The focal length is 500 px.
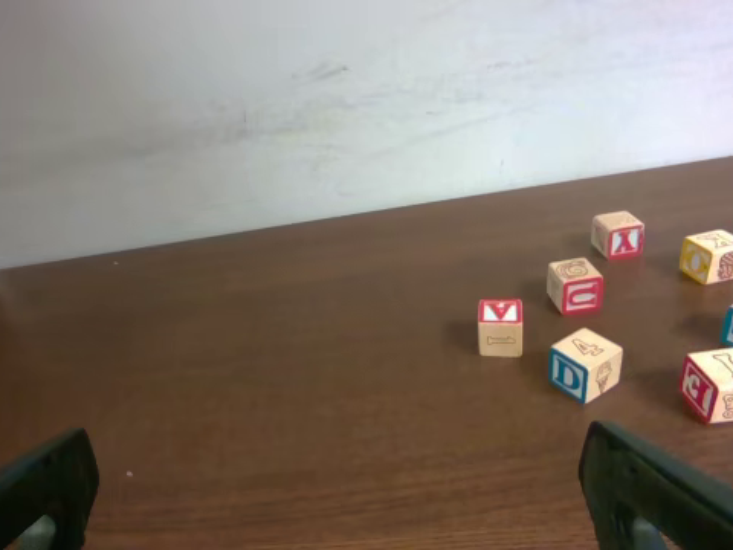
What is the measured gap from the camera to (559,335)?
37.8 cm

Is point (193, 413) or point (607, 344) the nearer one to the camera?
point (607, 344)

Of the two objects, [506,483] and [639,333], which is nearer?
[506,483]

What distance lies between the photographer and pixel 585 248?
47.9 centimetres

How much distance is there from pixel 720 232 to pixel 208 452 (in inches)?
16.70

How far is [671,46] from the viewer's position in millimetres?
550

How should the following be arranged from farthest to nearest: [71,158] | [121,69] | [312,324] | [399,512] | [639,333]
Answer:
[71,158], [121,69], [312,324], [639,333], [399,512]

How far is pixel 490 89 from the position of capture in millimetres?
569

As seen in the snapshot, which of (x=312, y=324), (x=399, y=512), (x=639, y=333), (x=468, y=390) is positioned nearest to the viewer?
(x=399, y=512)

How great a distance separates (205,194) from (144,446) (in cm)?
36.9

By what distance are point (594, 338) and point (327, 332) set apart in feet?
0.676

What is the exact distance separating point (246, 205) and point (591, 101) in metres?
0.429

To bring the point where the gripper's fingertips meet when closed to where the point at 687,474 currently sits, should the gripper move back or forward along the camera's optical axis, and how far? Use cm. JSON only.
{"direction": "back", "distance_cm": 2.1}

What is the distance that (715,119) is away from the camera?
1.936ft

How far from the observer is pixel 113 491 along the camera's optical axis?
1.008 feet

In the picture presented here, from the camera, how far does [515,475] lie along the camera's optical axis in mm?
280

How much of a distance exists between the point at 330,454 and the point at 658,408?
20.2 centimetres

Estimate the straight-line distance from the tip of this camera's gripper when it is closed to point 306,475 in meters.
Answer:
0.224

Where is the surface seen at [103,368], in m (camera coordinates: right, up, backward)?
(-0.234, -0.083, -0.425)

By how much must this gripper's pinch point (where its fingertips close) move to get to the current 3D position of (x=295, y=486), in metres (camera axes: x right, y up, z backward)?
(-0.037, -0.092, -0.198)

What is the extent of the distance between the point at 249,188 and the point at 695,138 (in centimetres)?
53.9

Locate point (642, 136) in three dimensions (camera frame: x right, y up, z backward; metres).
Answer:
(0.324, 0.163, -0.599)

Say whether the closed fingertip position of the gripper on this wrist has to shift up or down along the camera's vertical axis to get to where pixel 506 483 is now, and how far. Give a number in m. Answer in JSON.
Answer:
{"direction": "down", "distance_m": 0.081}

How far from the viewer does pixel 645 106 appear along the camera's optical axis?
581mm

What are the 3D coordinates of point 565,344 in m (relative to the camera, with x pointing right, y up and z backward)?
(0.127, -0.045, -0.324)

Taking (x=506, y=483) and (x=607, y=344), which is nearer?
(x=506, y=483)

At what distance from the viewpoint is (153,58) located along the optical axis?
1.788ft
